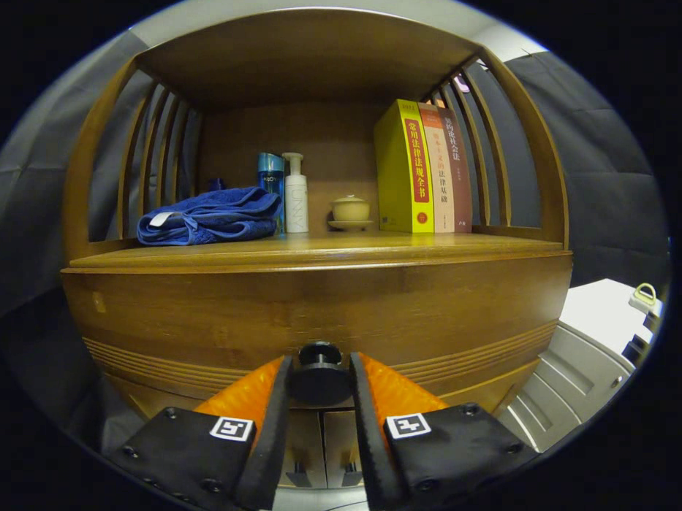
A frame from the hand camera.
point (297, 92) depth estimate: 47.7 centimeters
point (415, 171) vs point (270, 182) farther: Point (270, 182)
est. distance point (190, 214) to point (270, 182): 26.3 centimeters
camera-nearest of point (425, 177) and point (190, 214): Point (190, 214)
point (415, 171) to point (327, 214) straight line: 26.6 centimeters
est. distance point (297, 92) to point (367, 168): 31.1 centimeters
